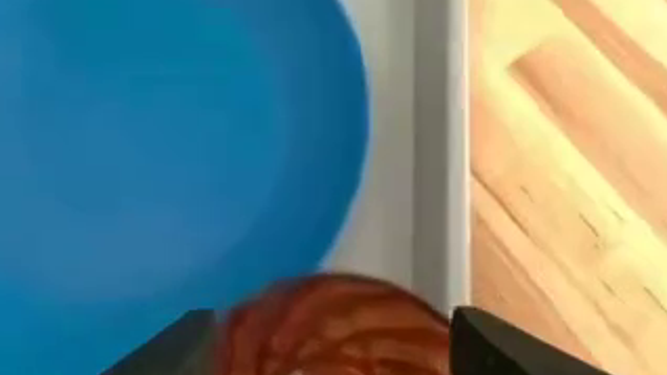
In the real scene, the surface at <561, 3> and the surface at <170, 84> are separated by 19.3 cm, point to point.
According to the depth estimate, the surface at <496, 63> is 33.4 cm from the camera.
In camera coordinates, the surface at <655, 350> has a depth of 29.2 cm.
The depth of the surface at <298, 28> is 32.6 cm.
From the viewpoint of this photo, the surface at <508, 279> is 30.0 cm away.
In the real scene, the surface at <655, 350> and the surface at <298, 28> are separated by 21.1 cm, point to point.
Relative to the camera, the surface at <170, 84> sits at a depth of 32.1 cm.
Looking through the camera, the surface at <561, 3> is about 34.5 cm away.
